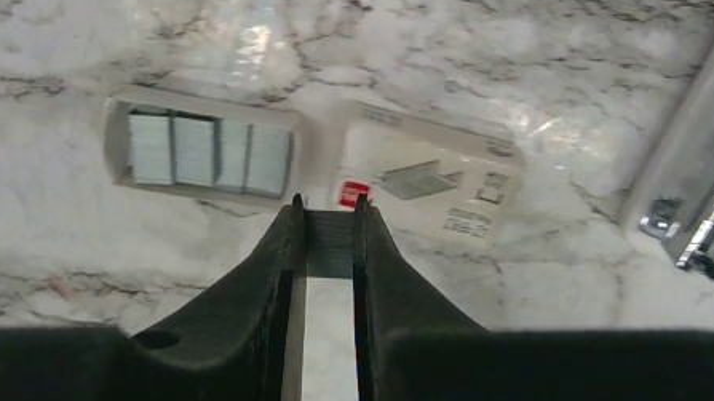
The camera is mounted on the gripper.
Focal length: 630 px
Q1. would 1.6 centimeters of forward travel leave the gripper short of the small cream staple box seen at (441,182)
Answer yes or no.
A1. yes

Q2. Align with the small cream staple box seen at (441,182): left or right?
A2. The small cream staple box seen at (441,182)? right.

